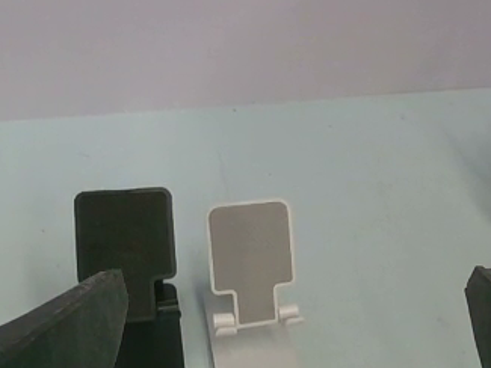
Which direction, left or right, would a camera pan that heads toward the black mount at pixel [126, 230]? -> Left
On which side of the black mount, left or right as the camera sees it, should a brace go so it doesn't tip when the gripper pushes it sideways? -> Left
